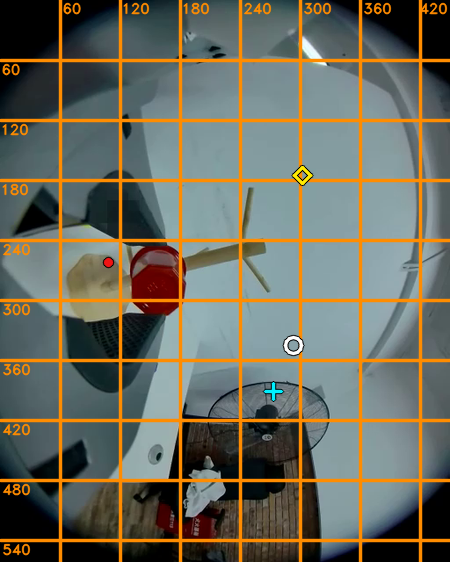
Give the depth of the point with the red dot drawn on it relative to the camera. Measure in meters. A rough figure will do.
0.25

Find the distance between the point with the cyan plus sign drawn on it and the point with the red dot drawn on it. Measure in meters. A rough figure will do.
0.94

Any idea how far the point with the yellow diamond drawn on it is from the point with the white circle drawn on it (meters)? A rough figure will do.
0.79

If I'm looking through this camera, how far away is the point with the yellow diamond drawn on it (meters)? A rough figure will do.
0.32

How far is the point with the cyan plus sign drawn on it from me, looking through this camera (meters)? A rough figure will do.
0.61

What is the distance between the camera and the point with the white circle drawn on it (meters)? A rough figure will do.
0.66

